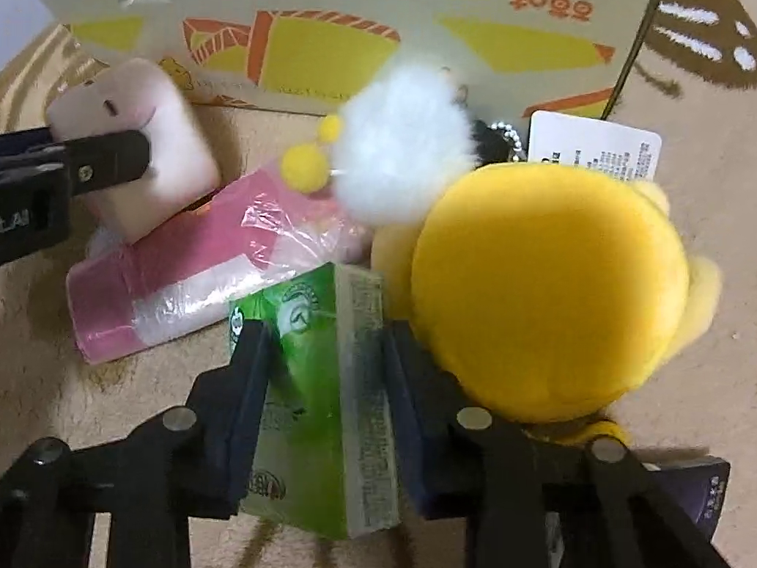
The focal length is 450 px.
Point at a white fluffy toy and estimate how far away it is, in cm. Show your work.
Location: (400, 148)
Edges: (337, 200), (456, 95)
Size in the image = √((456 − 337)² + (200 − 95)²) = 159 px
True size ≈ 5.3 cm
Distance from the camera = focal length × true size / size in the image = 450 × 5.3 / 159 = 15.0 cm
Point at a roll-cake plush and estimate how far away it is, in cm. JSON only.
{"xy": [157, 139], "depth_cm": 16.0}
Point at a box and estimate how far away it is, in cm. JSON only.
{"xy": [363, 23], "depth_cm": 13.6}
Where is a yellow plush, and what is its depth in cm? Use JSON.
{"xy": [547, 282], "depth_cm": 11.2}
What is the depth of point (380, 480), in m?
0.10
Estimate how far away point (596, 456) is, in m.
0.06
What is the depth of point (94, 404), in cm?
16.3
